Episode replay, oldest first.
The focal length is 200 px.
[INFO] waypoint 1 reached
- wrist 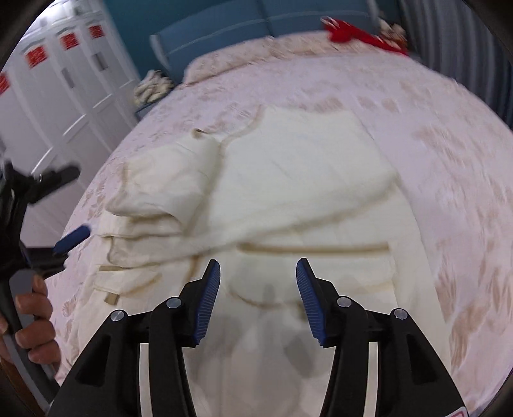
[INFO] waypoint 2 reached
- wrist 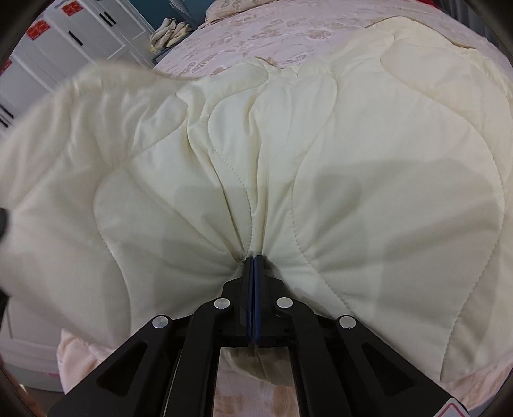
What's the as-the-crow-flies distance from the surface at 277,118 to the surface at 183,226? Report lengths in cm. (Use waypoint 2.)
10.6 centimeters
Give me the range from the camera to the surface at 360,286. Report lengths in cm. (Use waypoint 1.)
14.5 centimeters
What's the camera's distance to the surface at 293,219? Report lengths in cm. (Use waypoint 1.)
21.5 centimeters
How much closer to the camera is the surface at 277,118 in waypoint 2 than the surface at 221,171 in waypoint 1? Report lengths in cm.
17.6 centimeters
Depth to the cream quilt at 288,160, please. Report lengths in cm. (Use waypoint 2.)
12.4 centimeters
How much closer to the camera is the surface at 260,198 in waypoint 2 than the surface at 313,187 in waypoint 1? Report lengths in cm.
10.5 centimeters
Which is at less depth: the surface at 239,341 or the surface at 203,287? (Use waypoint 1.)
the surface at 203,287
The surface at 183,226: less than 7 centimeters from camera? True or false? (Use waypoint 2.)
false
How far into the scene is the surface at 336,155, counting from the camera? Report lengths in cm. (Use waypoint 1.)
25.2 centimeters
